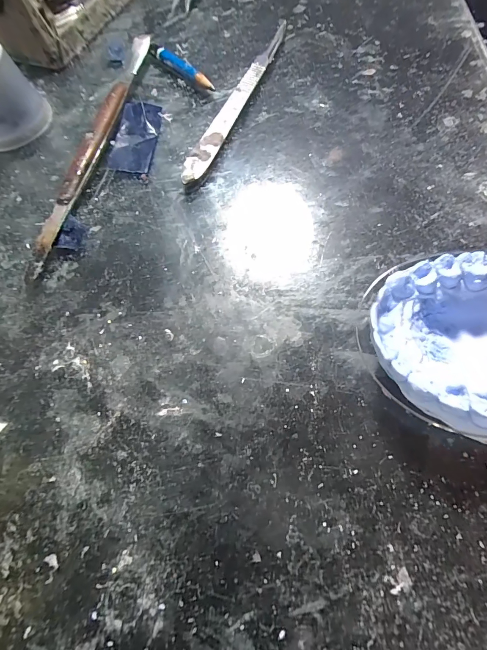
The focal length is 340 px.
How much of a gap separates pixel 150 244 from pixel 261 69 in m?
0.128

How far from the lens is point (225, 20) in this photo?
8.24 inches

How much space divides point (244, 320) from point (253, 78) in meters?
0.149

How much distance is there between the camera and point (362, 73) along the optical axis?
0.178 metres

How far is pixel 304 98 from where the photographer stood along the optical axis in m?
0.177

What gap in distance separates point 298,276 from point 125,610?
12.3cm

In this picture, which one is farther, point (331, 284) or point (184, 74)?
point (184, 74)

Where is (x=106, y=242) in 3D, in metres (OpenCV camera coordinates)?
(-0.064, -0.040, 0.159)

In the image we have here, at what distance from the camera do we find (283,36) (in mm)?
196

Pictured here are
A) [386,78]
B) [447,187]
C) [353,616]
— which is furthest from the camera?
[386,78]

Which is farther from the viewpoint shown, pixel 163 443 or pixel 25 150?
pixel 25 150

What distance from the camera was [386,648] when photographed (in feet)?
0.335

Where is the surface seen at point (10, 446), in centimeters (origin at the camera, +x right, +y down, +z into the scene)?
(-8.3, 4.2, 13.3)

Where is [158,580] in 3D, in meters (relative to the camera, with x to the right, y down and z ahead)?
(-0.025, 0.076, 0.114)

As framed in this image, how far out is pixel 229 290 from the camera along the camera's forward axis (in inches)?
5.61

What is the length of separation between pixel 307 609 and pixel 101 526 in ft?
0.222

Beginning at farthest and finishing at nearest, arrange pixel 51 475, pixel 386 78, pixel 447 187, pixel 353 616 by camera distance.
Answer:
pixel 386 78, pixel 447 187, pixel 51 475, pixel 353 616

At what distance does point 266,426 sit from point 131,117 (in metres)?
0.175

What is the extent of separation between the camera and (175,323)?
14.1 cm

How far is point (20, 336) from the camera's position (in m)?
0.148

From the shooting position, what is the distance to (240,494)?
119mm

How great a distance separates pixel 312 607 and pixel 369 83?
0.235 meters

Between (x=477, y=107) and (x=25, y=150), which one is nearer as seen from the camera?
(x=477, y=107)
